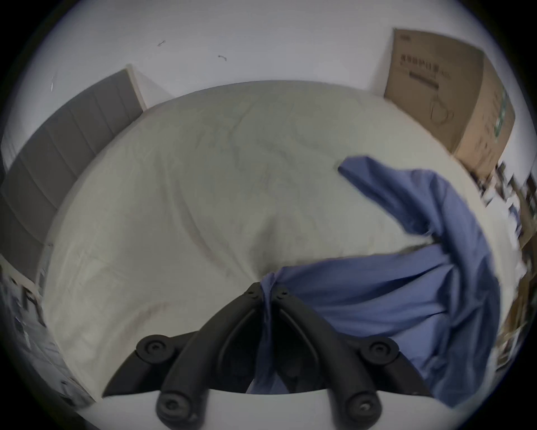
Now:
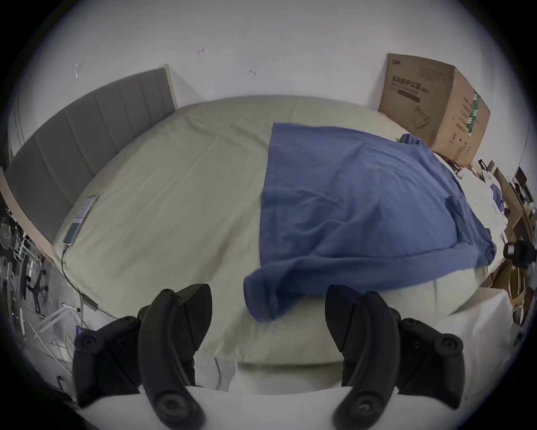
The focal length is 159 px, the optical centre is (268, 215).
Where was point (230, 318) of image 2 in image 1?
out of view
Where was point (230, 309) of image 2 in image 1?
out of view
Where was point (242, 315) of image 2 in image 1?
out of view
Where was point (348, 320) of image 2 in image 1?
on the gripper
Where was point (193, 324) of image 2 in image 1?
on the gripper
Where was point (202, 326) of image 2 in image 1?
on the gripper
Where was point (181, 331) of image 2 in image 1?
on the gripper
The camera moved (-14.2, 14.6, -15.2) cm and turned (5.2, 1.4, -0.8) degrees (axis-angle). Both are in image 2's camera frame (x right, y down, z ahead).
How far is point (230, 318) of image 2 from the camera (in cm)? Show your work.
In image 1: out of view, so can't triangulate
Estimated depth ~ 13.1 cm
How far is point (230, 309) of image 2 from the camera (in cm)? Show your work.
In image 1: out of view, so can't triangulate
Estimated depth ~ 13.7 cm
